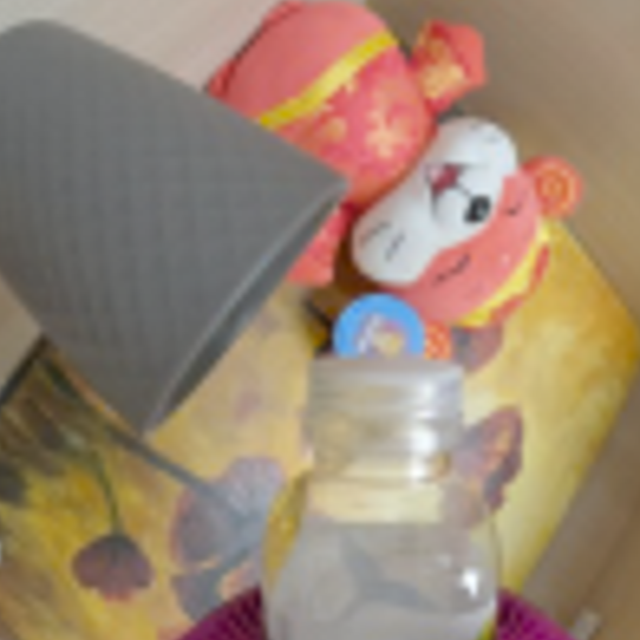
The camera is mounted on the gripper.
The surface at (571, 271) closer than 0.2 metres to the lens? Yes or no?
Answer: no
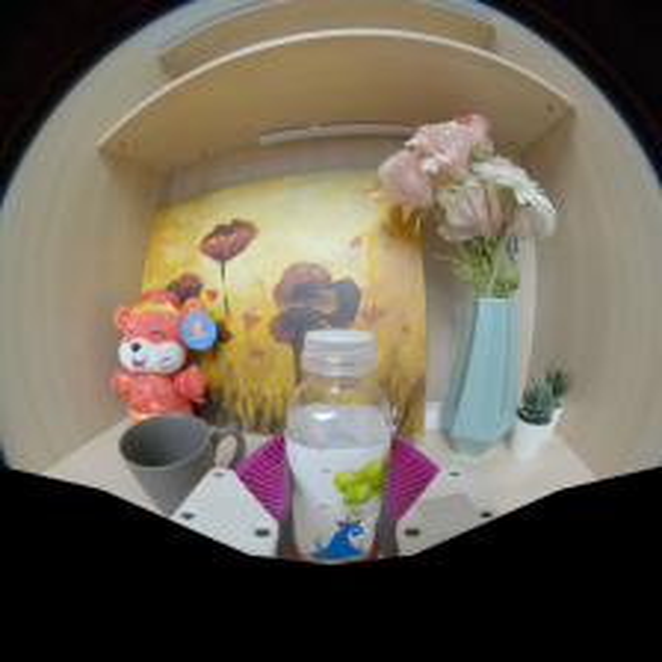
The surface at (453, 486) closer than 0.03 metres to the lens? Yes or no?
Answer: no
